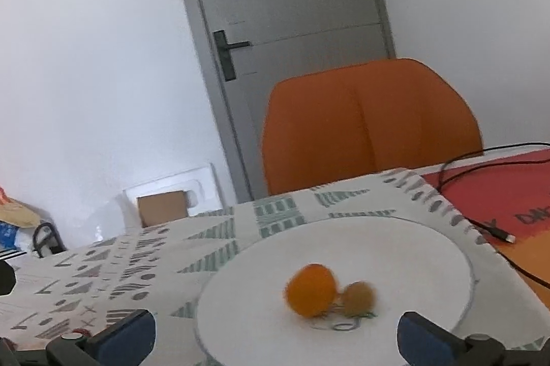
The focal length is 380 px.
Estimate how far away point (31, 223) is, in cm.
164.8
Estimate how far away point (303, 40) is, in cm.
155.9
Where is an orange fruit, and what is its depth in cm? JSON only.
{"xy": [310, 290], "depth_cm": 27.7}
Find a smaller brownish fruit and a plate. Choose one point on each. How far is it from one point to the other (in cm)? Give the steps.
Smaller brownish fruit: at (359, 296), depth ≈ 28.1 cm
Plate: at (416, 253), depth ≈ 29.8 cm
Offset across the image ≈ 6.1 cm
Depth offset = 29.8 − 28.1 = 1.7 cm
Distance = √(offset across the image² + depth offset²) = √(6.1² + 1.7²) = 6.3 cm
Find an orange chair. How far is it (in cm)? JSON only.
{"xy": [370, 121], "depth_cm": 79.4}
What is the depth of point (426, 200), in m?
0.41
